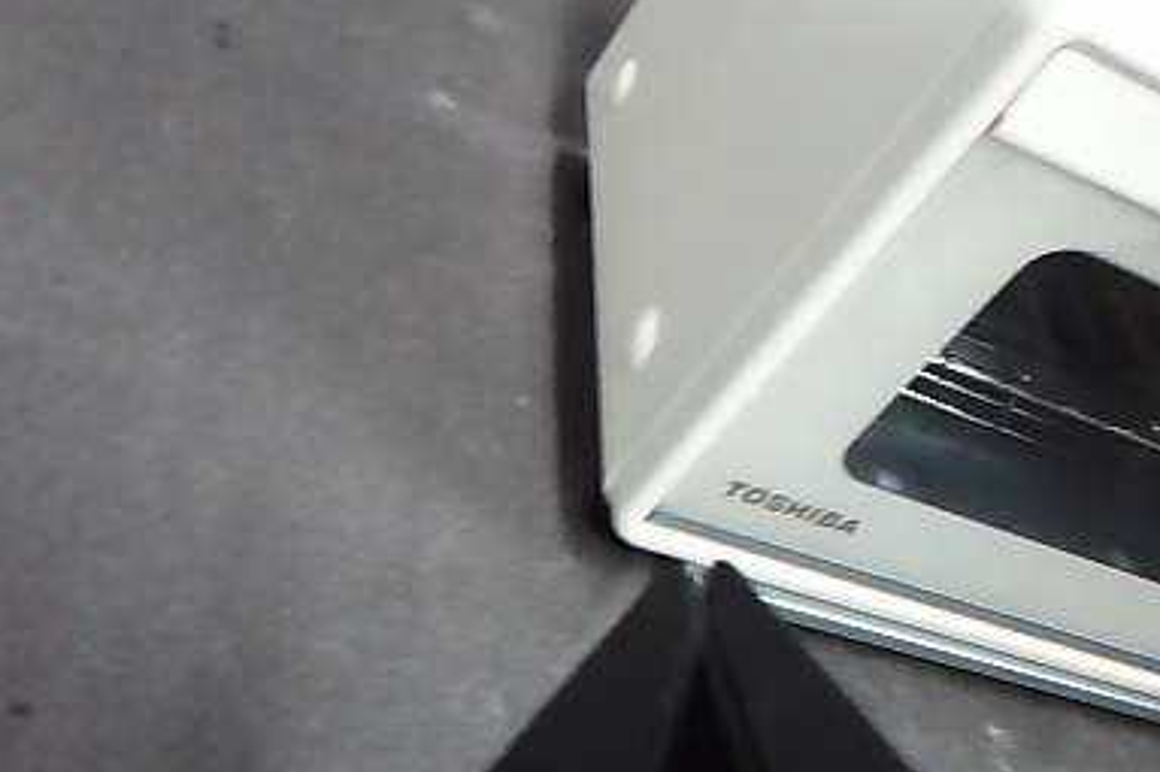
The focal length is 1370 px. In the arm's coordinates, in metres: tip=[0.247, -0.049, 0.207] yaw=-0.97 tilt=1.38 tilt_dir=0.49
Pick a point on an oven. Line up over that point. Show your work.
Oven: at (922, 146)
Spot straight below the gripper: below the image
Gap right in the image ≈ 0.060 m
Gap up in the image ≈ 0.164 m
Image right, in the arm's axes = (cos(yaw), sin(yaw)) = (cos(-0.97), sin(-0.97)) = (0.565, -0.825)
Image up, in the arm's axes = (-sin(yaw), cos(yaw)) = (0.825, 0.565)
Move = gap right × image right + gap up × image up = 0.060 × (0.565, -0.825) + 0.164 × (0.825, 0.565) = (0.169, 0.043) m
Target = tip + move = (0.247, -0.049) + (0.169, 0.043) = (0.416, -0.006) m
Distance to move = √(0.169² + 0.043²) = 0.174 m
Lined up already (within 0.02 m)? 0.174 ≥ 0.02, so no
